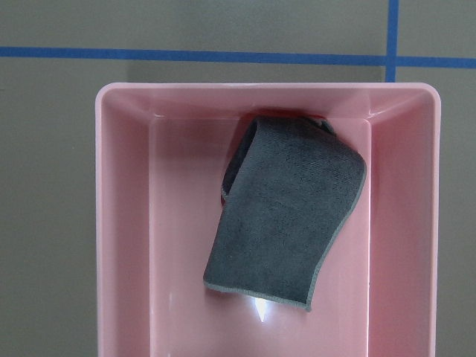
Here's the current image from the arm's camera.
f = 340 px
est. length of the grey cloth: 17.3 centimetres
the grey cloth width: 11.3 centimetres
